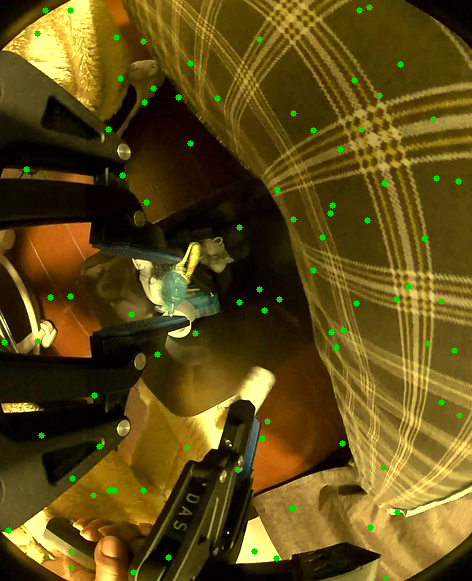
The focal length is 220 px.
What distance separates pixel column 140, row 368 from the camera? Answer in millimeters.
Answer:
About 74mm
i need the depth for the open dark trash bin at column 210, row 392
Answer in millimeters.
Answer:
About 220mm
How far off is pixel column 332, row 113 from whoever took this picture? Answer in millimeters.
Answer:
About 38mm
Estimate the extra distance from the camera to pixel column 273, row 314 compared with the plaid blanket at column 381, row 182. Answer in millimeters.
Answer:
About 189mm
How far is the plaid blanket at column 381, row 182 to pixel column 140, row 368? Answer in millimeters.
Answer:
About 95mm
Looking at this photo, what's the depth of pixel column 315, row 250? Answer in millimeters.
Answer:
About 92mm
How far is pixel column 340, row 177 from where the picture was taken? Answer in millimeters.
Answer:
About 51mm
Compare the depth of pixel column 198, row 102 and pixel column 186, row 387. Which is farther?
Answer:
Pixel column 186, row 387
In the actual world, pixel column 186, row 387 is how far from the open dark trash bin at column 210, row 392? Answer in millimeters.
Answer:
About 26mm
